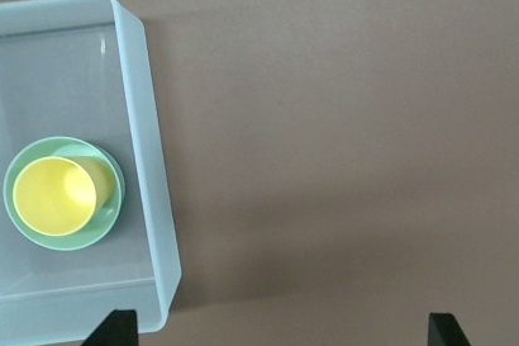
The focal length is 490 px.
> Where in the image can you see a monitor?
not in view
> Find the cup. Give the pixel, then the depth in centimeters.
(53, 194), 49 centimeters
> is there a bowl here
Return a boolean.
true
